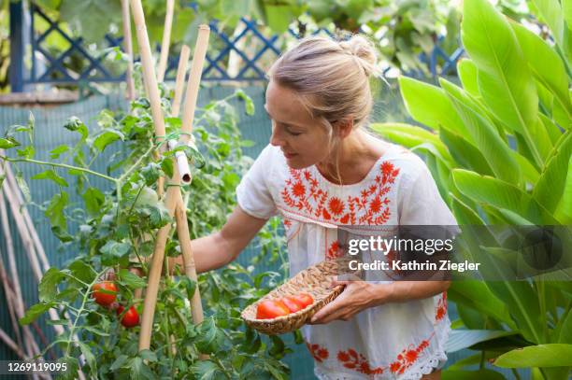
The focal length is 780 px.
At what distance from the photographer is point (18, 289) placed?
8.82ft

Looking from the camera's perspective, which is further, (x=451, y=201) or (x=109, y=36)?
(x=109, y=36)

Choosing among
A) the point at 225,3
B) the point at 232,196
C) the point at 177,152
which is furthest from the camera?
the point at 225,3

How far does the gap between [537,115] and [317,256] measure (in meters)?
0.79

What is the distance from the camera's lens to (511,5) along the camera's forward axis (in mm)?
3674

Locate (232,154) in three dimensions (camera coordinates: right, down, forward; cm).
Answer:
(-18, -12, 259)

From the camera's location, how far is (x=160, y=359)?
5.99ft

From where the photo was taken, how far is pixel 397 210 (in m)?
1.77

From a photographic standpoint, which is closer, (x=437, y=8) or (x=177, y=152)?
(x=177, y=152)

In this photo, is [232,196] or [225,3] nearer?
[232,196]

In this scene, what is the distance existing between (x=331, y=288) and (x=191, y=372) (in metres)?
0.35

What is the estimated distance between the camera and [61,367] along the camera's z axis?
146cm

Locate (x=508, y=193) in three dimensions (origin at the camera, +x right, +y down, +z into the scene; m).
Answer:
(0.56, 0.01, 1.94)

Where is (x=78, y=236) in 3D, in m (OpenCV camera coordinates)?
(-0.55, 0.12, 2.06)

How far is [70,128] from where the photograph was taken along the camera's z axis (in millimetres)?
1537

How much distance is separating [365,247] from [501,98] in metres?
0.61

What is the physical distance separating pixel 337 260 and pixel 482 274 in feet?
1.66

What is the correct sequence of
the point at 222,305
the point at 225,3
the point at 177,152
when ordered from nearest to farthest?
the point at 177,152 < the point at 222,305 < the point at 225,3

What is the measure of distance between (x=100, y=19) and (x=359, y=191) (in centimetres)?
187

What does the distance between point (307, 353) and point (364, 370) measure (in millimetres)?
1117

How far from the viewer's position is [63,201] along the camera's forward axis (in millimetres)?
1665

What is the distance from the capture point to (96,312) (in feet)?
5.24

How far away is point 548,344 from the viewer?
1.76m
